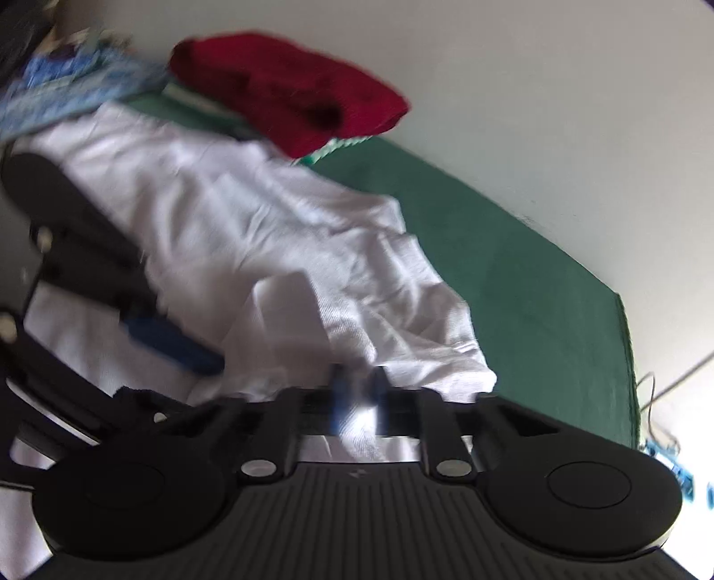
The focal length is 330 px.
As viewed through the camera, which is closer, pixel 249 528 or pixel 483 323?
pixel 249 528

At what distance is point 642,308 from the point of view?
35.6 cm

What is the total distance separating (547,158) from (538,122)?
0.048m

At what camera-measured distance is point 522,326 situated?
28.4 centimetres

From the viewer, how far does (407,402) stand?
0.094 metres

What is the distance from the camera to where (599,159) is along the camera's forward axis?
0.306 meters

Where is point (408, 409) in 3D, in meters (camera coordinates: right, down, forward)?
(0.014, 0.033, 0.092)

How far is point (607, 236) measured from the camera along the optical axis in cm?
34.7

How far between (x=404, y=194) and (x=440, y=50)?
211mm

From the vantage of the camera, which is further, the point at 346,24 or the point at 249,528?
the point at 346,24

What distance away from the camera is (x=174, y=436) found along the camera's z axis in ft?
0.199

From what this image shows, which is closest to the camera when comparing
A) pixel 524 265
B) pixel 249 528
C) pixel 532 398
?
pixel 249 528

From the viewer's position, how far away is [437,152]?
421 mm

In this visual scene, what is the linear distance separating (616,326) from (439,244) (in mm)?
266

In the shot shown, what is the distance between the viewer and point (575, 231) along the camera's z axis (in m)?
0.371

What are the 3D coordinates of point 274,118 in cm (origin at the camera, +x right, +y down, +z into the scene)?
(-8.9, -18.2, 29.2)

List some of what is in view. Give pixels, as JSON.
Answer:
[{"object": "dark red garment", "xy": [290, 89]}]

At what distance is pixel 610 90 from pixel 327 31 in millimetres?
409
